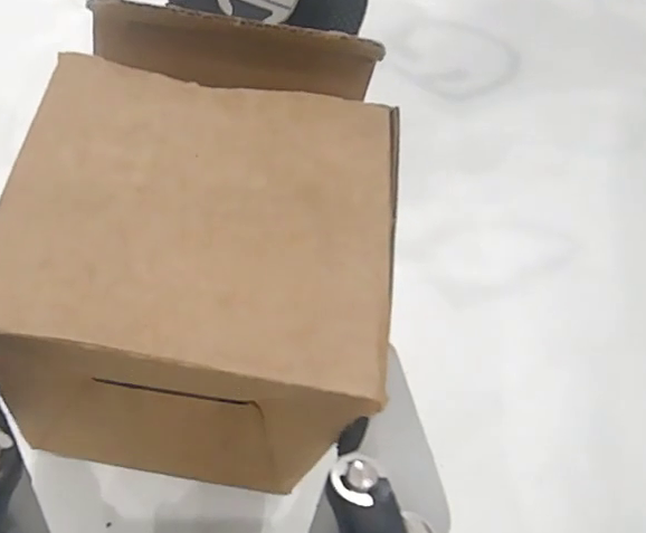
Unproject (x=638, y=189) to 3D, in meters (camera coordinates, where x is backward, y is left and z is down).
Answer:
(-0.282, -0.139, -0.033)

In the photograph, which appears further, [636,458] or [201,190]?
[636,458]

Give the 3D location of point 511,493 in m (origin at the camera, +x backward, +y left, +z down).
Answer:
(-0.178, -0.059, 0.072)

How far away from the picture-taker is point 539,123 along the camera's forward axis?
296 mm

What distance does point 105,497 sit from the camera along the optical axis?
0.143 meters

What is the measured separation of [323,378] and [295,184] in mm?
44

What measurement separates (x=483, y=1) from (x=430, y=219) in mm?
180

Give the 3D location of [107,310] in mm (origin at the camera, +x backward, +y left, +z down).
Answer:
(-85, 35, 7)

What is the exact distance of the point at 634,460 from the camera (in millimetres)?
196

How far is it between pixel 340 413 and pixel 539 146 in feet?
0.742

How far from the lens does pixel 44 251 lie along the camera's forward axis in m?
0.089

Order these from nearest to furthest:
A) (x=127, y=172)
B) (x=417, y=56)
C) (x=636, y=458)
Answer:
(x=127, y=172) → (x=636, y=458) → (x=417, y=56)

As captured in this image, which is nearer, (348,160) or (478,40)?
(348,160)

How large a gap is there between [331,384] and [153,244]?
1.61 inches

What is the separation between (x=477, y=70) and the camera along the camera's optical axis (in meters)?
0.312

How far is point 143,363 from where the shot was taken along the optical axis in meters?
0.085

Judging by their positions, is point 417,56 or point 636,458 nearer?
point 636,458

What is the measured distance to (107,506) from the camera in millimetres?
142

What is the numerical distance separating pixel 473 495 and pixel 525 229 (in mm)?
120

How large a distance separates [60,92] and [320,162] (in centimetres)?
6.1

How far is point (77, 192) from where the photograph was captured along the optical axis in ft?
0.332

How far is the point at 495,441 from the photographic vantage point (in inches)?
7.38

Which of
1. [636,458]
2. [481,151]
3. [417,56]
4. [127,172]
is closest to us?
[127,172]
